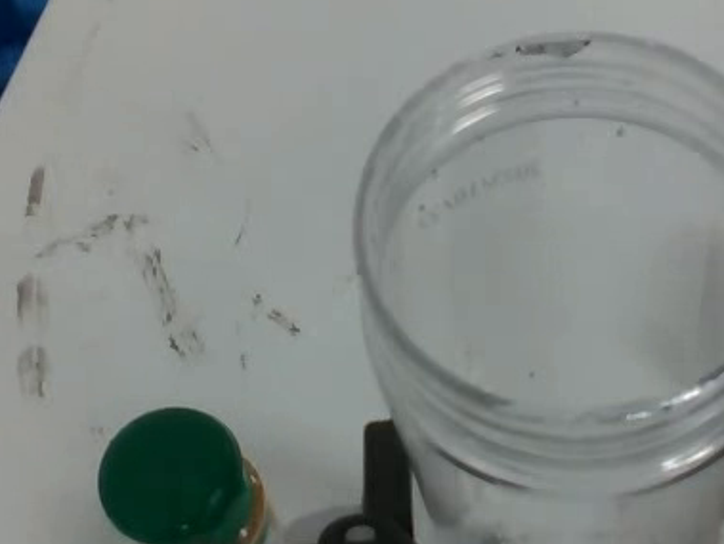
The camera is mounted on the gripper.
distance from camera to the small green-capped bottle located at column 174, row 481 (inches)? 11.3 inches or so.
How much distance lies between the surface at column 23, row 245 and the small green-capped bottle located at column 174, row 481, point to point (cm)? I get 19.9 centimeters.
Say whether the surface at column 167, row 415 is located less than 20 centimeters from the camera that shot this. No
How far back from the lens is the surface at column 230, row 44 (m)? It's about 0.496 meters away.
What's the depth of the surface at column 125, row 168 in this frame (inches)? 18.5 inches, roughly.
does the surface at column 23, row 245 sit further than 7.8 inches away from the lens Yes
